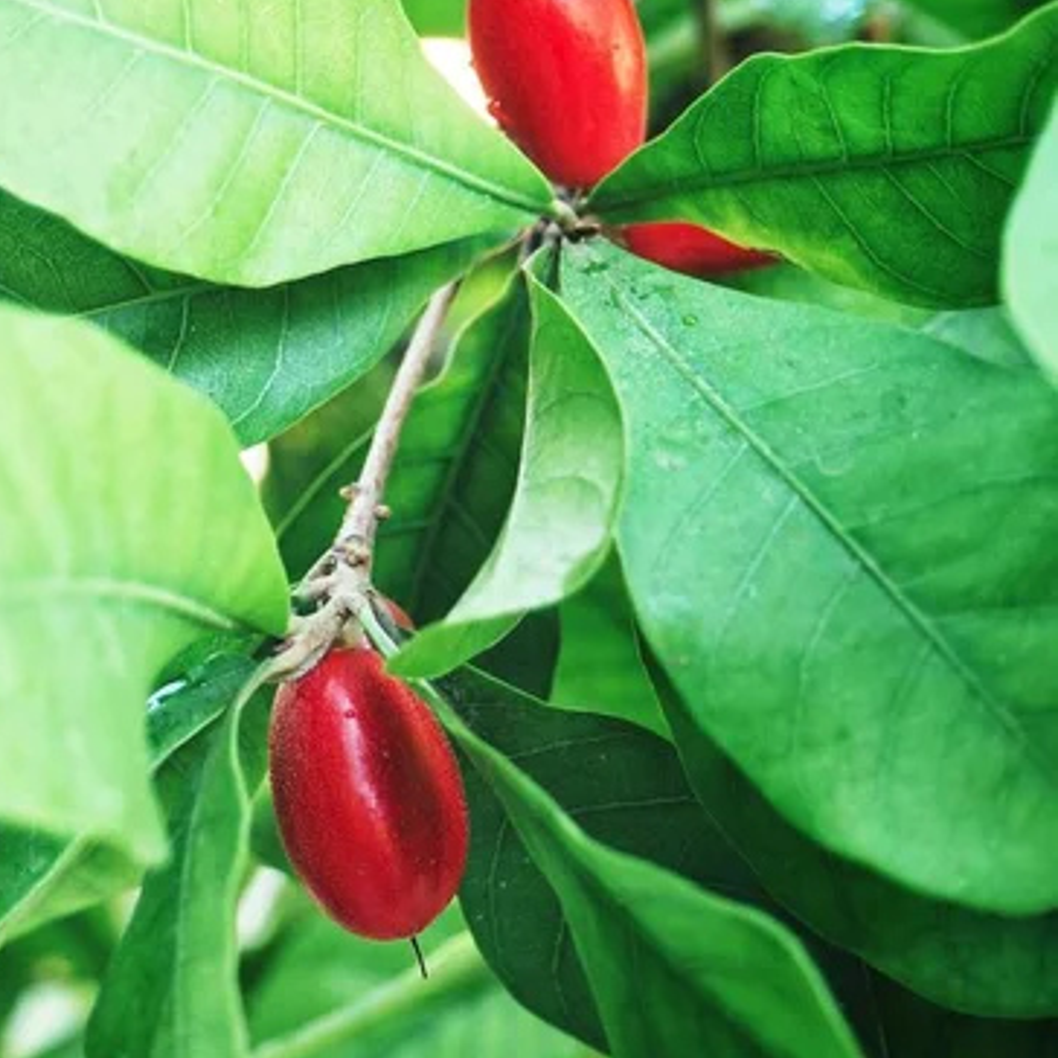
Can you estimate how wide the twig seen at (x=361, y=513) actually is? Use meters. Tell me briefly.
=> Roughly 0.003 m.
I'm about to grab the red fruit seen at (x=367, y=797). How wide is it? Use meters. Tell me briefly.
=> Roughly 0.015 m.
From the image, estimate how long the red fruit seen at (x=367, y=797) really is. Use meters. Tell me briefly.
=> About 0.024 m.
